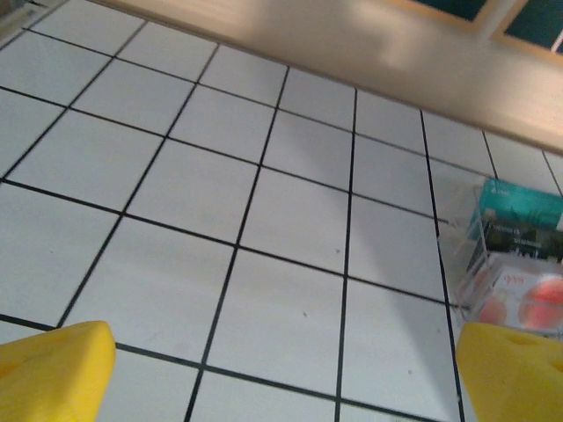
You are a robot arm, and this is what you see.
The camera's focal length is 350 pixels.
Query: Estimate the extra distance from the camera to the spot at (398, 288) compared with the spot at (15, 319).
A: 3.4 inches B: 1.6 inches
Result: A
Query: Find out if the spot at (352, 409) is farther than 7 inches from the camera
A: Yes B: No
Result: A
Query: Depth to the spot at (127, 372), please.
A: 8.9 inches B: 6.2 inches C: 4.4 inches
Result: A
Query: distance the spot at (352, 409) and the spot at (520, 83)
A: 19.5 inches B: 8.9 inches
Result: A
Query: how far away is the spot at (520, 83) from the camera in this shot
A: 13.6 inches B: 19.1 inches
Result: B
Query: Please tell me the depth of the spot at (62, 294) as seen from the camera.
A: 9.6 inches B: 4.7 inches
Result: A
